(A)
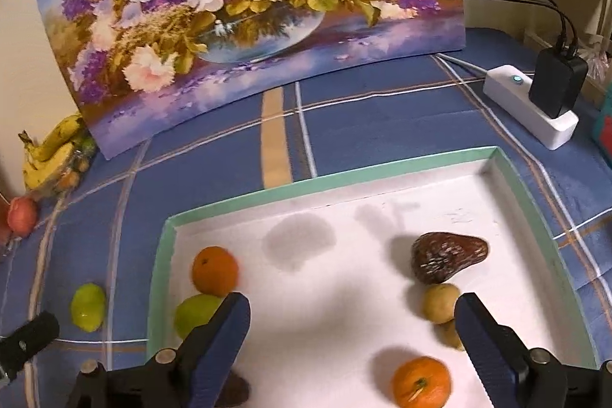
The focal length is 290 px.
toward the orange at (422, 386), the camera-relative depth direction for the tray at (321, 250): closer
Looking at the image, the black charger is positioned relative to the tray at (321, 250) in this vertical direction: up.
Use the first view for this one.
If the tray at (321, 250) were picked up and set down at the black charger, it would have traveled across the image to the right.
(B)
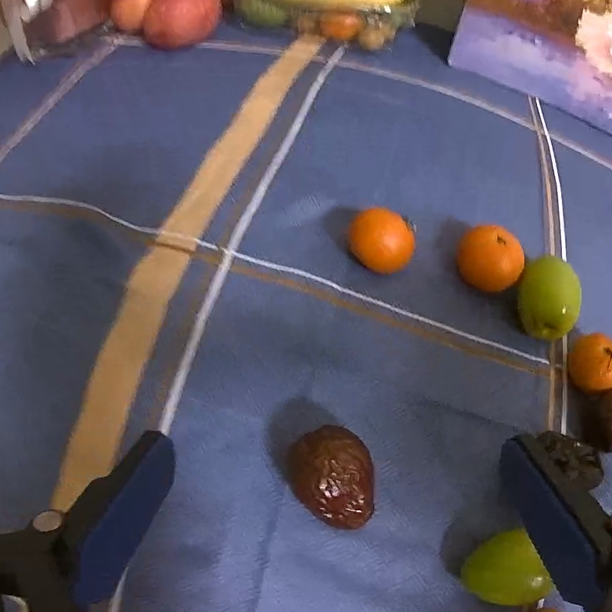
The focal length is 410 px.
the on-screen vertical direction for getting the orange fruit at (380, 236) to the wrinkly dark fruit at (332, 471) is down
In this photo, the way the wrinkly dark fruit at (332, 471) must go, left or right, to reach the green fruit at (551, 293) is right.
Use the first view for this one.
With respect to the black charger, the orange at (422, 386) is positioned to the left in the frame.
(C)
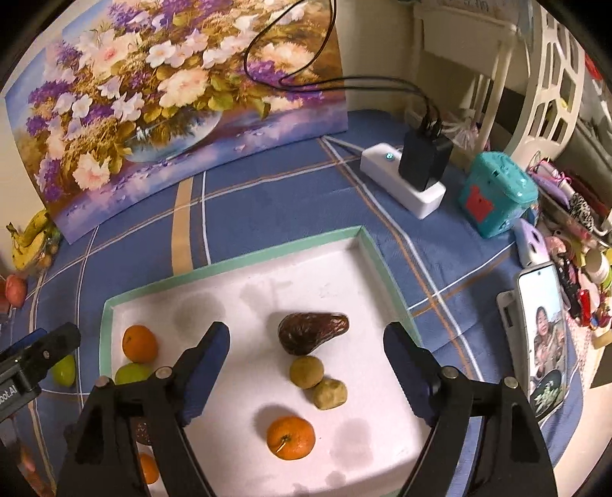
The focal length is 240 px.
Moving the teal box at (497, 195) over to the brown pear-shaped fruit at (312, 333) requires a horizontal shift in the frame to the left.
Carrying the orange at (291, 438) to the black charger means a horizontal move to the right in the frame.
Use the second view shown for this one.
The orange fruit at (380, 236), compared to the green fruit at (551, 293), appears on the left side in the image.
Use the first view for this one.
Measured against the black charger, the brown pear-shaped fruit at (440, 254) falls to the left in the image.
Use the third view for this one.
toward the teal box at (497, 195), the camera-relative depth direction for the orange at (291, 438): farther
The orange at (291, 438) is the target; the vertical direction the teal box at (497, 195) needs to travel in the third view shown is down.
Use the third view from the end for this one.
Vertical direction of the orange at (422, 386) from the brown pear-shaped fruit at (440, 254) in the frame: down
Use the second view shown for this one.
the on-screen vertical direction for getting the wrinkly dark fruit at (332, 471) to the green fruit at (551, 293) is up
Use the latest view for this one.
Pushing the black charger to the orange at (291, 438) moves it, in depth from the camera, closer
